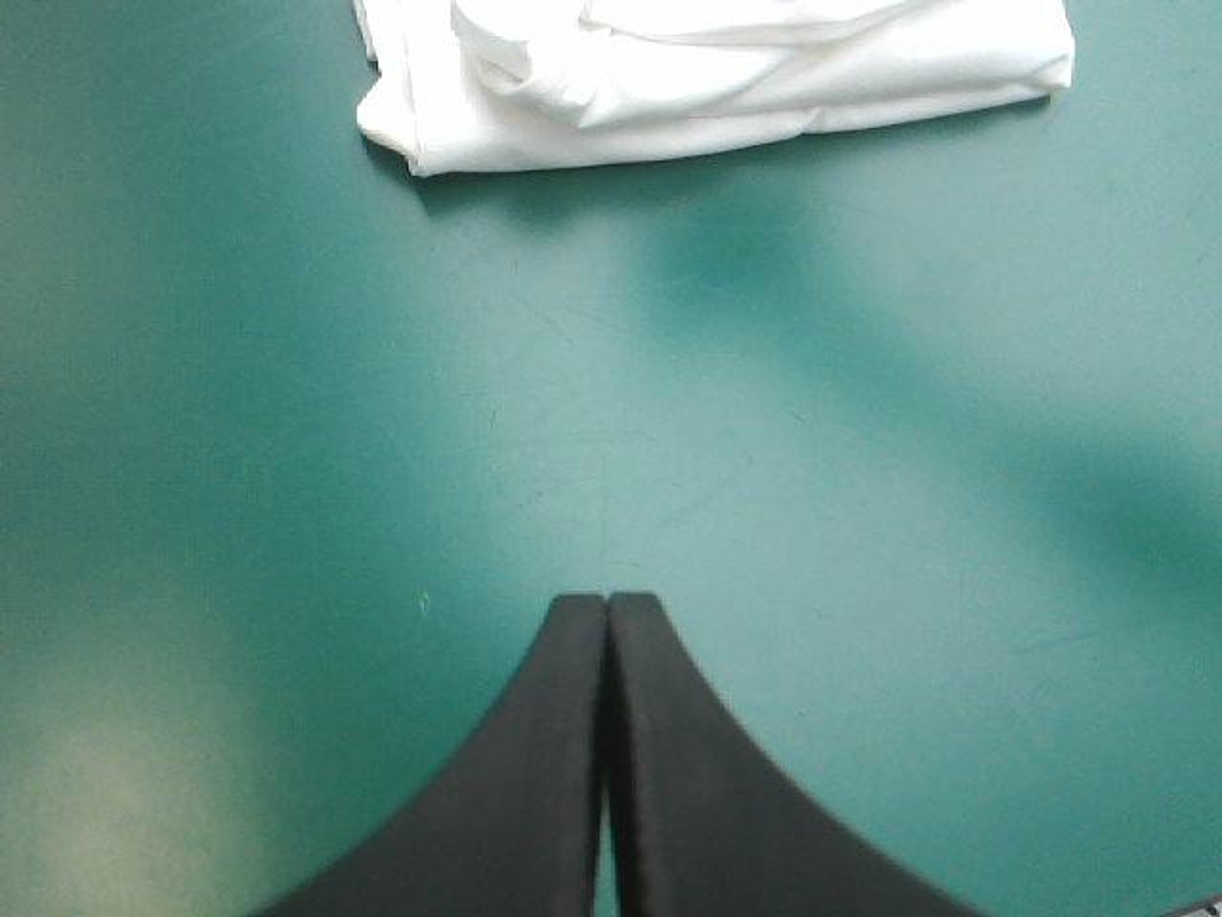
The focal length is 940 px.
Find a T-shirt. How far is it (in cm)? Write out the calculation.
Location: (724, 79)
Endpoints: (371, 88), (1068, 88)
Size in the image = 1068 - 371 = 697 px
Actual size: about 27.9 cm
Depth = focal length * actual size / size in the image = 940 * 27.9 / 697 = 37.6 cm
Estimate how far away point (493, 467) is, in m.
0.334
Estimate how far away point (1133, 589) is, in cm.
34.1
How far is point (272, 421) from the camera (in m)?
0.333
